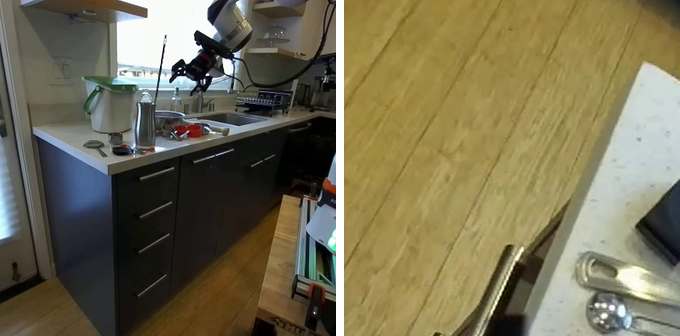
- Say how far the surface at [467, 54] is from the surface at [362, 65]. Measure in feet. Answer in a sentence.
- Between the surface at [467, 54] and the surface at [362, 65], the distance is 0.7 feet.
- Please determine how far apart the surface at [451, 168] and the surface at [598, 107] are. Measure in feet. Answer in a sentence.
- Measured point to point, the surface at [451, 168] and the surface at [598, 107] are 1.2 feet apart.
- What's the camera's distance to the surface at [434, 294], in feet? Answer in a sentence.
- The camera sees the surface at [434, 294] at a depth of 4.5 feet.
- Could you estimate how far the surface at [451, 168] is from the camera, in feet? Answer in a sentence.
- The surface at [451, 168] appears at a camera distance of 5.0 feet.
- Depth comparison between the surface at [362, 65] and the surface at [491, 296]: which is farther? Answer in a sentence.
- Seen from the camera, of the surface at [362, 65] and the surface at [491, 296] the further one is the surface at [362, 65].
- Looking at this photo, is the surface at [467, 54] farther from the camera than the surface at [384, 264]? (Y/N)
- Y.
- The surface at [598, 107] — depth, in feet? Answer in a sentence.
- Relative to the camera, the surface at [598, 107] sits at a depth of 5.6 feet.
- Give me the direct distance from the surface at [384, 264] to the surface at [434, 294]. Measure in feet. Answer in a sentence.
- The distance separating the surface at [384, 264] and the surface at [434, 294] is roughly 0.3 feet.
